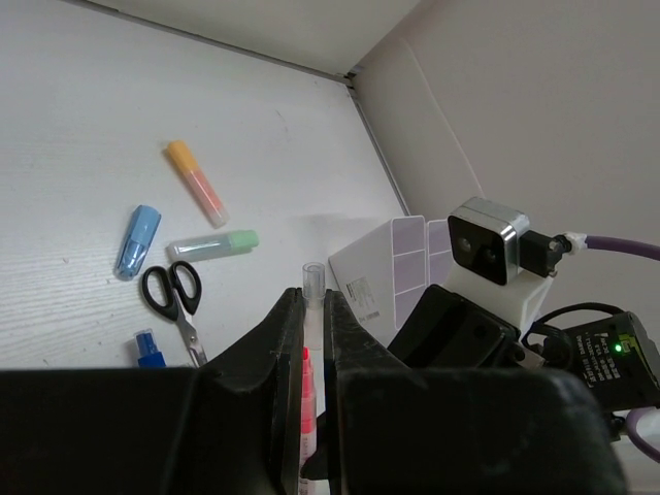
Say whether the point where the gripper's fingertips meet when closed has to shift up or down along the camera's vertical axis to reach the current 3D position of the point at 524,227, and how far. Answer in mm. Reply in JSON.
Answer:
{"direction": "up", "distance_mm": 31}

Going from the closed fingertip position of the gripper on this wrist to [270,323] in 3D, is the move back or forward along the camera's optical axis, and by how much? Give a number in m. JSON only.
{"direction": "back", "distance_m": 0.043}

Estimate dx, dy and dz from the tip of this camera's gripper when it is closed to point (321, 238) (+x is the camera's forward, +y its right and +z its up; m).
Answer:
(0.497, -0.013, 0.040)

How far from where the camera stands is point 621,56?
2.133ft

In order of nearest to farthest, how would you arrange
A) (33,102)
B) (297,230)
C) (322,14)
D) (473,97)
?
1. (33,102)
2. (297,230)
3. (322,14)
4. (473,97)

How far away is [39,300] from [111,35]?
363 millimetres

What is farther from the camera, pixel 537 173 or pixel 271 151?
pixel 537 173

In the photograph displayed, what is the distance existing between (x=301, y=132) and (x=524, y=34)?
0.45 m

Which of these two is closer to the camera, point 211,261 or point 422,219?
point 211,261

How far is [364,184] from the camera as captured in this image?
0.80 metres

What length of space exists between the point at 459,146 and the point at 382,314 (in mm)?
452

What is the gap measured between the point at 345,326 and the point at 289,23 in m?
0.73

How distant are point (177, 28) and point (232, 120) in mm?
164

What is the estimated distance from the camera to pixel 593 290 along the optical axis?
2.401 feet

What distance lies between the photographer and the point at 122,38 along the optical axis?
524 millimetres

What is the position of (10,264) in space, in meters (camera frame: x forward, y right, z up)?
(0.346, -0.279, -0.010)

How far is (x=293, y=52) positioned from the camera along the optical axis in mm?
774

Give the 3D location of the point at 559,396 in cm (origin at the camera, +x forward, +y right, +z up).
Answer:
(3.3, 1.9, -1.2)

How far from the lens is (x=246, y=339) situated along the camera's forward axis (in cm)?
9.6

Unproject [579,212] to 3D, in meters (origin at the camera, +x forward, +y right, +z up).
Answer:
(0.725, 0.446, 0.073)

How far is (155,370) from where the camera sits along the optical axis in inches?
1.37

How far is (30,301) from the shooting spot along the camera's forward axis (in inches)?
13.60

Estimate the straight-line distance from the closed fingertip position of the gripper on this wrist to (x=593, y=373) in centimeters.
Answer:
19.2

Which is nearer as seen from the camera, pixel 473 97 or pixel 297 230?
pixel 297 230

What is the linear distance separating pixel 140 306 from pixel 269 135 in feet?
1.19

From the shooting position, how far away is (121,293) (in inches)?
15.76

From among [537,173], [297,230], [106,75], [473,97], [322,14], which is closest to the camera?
[106,75]
